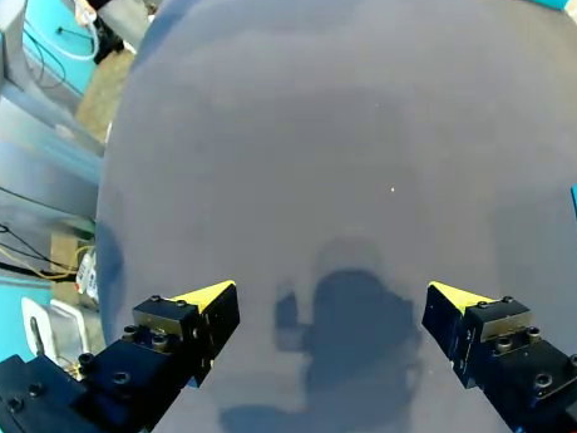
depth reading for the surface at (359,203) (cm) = 24.2
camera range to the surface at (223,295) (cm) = 9.8
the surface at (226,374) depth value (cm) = 24.3
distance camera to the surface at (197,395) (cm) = 24.6
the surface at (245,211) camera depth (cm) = 26.7
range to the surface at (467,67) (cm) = 23.7
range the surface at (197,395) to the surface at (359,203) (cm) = 28.7
